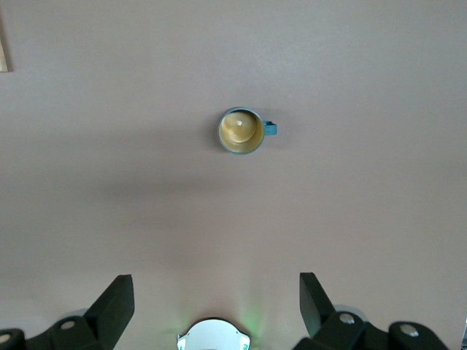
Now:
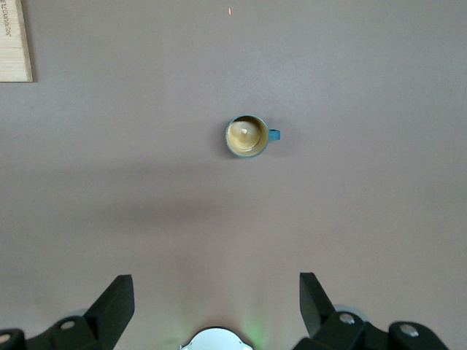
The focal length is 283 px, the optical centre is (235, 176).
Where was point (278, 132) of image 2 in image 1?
[274, 126]
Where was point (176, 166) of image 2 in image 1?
[167, 160]
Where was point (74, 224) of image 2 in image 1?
[64, 220]
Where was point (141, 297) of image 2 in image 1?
[138, 290]
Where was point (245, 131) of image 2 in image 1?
[240, 123]
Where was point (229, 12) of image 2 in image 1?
out of view
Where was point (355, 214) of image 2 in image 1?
[355, 208]
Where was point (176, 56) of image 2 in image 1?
[163, 41]
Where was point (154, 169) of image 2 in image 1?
[144, 164]
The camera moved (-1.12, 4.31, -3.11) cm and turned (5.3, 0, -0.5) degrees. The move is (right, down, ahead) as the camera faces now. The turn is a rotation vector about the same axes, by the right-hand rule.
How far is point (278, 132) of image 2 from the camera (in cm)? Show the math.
In image 1: (274, 126)
Lens distortion: small
Without the rotation = (274, 126) rotated by (-5.3, 0, 0.5) degrees = (274, 153)
Shift in y = 153 - 132 = 21 px
Pixels from centre = 153 - 176 = -23 px
Depth = (focal length * move down - pixels from centre * move ahead) / shift = (283 * 4.31 - (-23) * (-3.11)) / 21 = (1219.73 - 71.53) / 21 = 1148.2 / 21 = 54.7 cm
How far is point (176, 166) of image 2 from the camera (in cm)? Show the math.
In image 1: (167, 160)
Lens distortion: small
Without the rotation = (167, 160) rotated by (-5.3, 0, 0.5) degrees = (167, 186)
Shift in y = 186 - 166 = 20 px
Pixels from centre = 186 - 176 = 10 px
Depth = (focal length * move down - pixels from centre * move ahead) / shift = (283 * 4.31 - 10 * (-3.11)) / 20 = (1219.73 - (-31.1)) / 20 = 1250.83 / 20 = 62.5 cm
